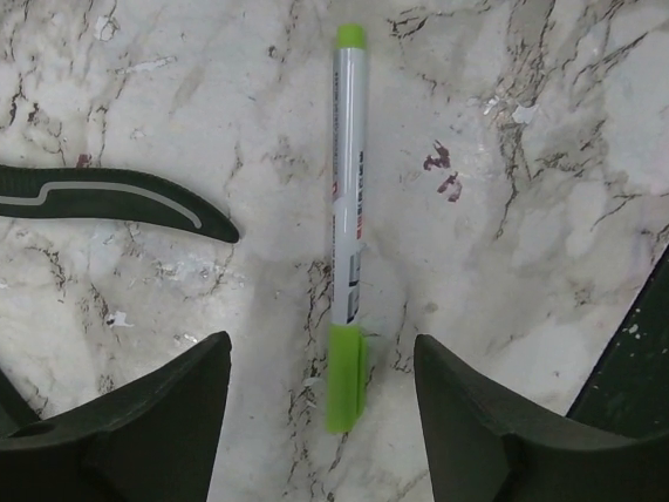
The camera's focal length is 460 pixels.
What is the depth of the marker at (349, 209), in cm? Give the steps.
Physical size ≈ 14.6 cm
Edges: (345, 432), (354, 24)
Size in pixels = √((354 − 345)² + (432 − 24)²) = 408 px
Depth = focal length × physical size / size in pixels = 460 × 14.6 / 408 = 16.5 cm
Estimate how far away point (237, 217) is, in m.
0.165
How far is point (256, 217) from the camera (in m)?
0.166
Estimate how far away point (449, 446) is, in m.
0.102
